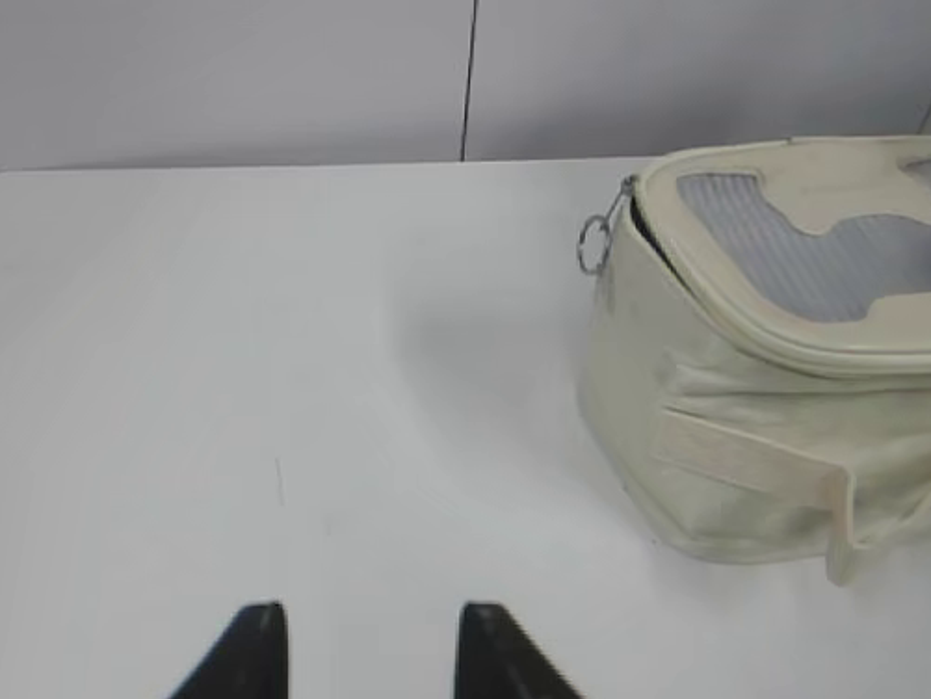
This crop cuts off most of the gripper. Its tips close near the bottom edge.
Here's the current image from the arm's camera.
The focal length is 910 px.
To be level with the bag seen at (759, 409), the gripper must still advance 10.6 inches.
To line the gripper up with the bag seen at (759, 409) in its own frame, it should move 6.7 inches to the right and 2.4 inches down.
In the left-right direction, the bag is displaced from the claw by 6.7 inches to the right.
